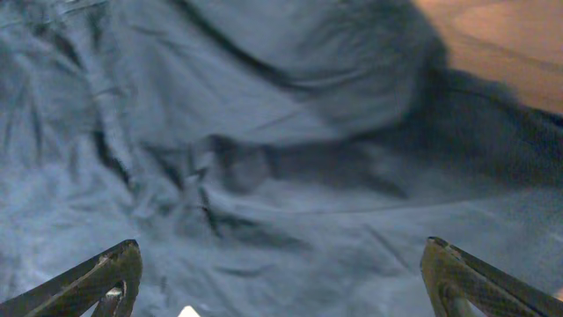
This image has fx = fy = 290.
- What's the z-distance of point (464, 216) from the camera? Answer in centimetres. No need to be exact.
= 19
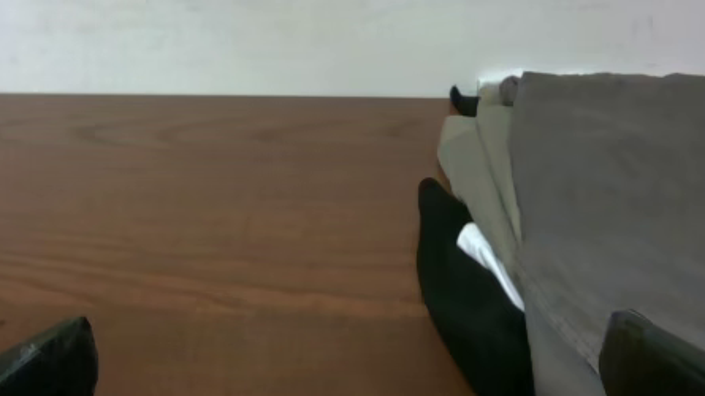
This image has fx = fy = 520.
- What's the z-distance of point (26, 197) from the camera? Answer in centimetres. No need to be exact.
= 44
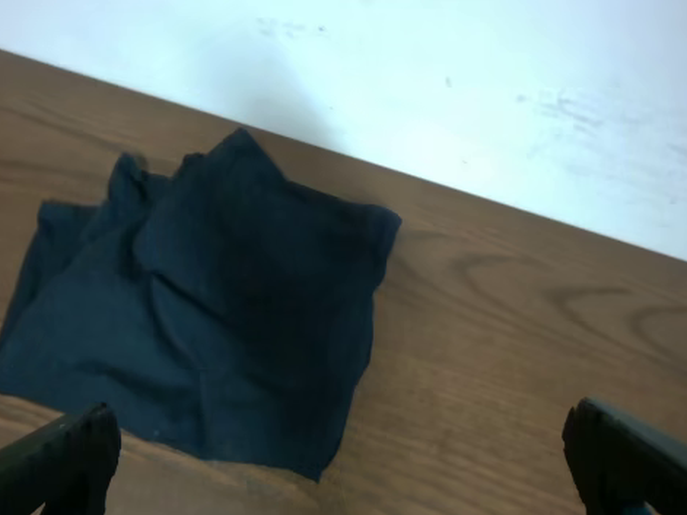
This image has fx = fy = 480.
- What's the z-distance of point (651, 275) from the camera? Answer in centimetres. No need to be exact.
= 55
